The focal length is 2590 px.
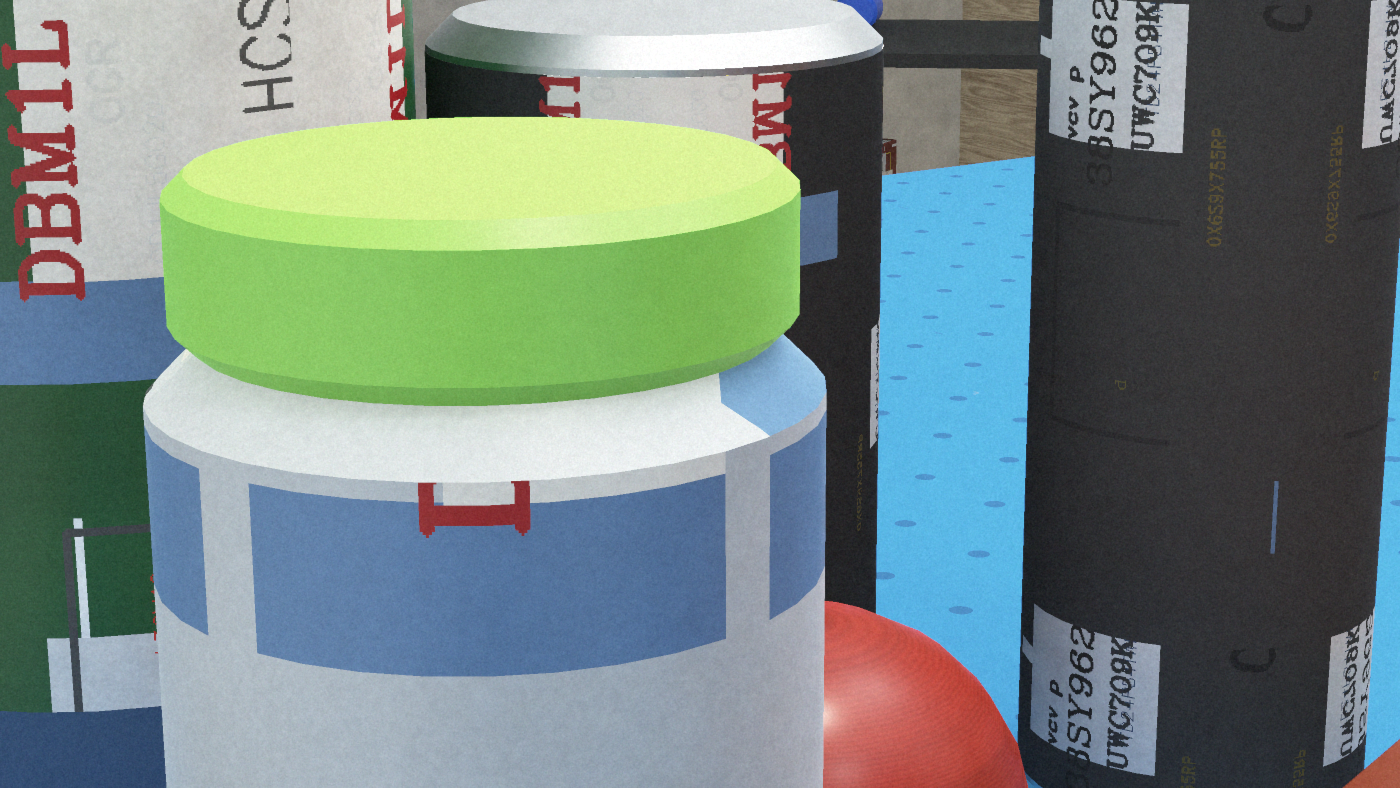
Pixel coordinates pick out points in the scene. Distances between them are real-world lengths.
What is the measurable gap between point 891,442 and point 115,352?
0.30 metres

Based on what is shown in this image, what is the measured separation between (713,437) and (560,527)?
1.5cm

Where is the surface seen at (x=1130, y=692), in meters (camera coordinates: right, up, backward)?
(0.063, -0.044, -0.377)

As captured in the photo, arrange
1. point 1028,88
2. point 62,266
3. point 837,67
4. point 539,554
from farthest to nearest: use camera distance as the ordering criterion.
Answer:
point 1028,88 → point 837,67 → point 62,266 → point 539,554

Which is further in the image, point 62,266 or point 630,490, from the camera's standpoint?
point 62,266

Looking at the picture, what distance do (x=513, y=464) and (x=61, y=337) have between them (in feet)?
0.44

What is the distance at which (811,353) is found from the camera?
0.36 m

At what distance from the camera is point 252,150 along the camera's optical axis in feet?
0.76

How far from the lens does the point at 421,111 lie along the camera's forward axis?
12.655ft

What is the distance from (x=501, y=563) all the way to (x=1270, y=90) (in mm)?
182

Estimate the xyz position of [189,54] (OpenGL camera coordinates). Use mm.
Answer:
(-62, 41, -316)

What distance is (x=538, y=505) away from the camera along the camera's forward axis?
0.20 m

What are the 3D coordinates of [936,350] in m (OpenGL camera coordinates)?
(0.062, 0.011, -0.680)

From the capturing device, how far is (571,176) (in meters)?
0.22

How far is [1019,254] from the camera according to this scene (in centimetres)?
79.6

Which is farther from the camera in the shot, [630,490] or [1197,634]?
[1197,634]

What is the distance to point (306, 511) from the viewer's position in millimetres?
206

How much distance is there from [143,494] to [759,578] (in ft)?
0.44

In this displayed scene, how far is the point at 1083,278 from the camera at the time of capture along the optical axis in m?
0.37

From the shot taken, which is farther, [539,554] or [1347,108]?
[1347,108]

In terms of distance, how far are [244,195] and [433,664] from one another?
1.63 inches

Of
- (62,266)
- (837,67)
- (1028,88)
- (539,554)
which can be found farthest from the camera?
(1028,88)

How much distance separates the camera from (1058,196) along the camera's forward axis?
371mm
